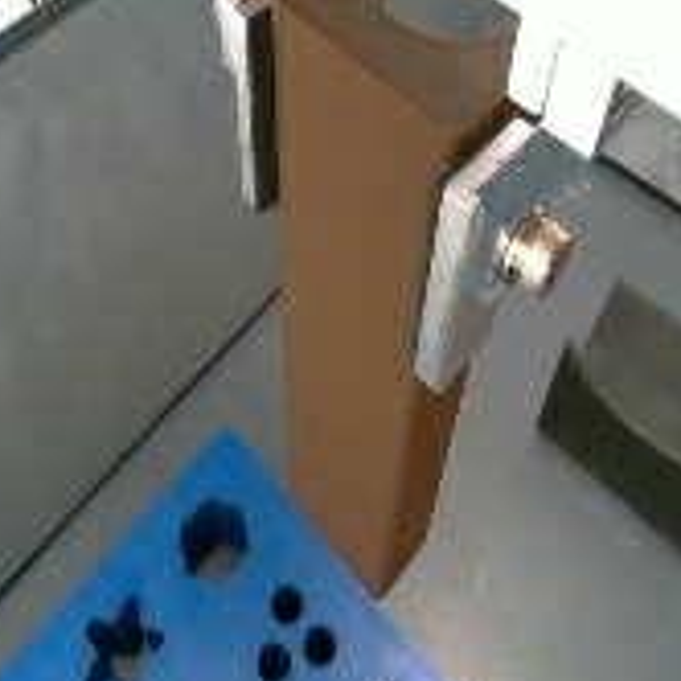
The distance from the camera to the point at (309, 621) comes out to 0.359 meters.
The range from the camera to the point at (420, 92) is 0.114 meters.
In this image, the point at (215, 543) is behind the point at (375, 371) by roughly 0.270 meters.
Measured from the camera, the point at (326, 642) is 0.377 meters away.
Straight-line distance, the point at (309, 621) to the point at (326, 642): 0.025 meters.
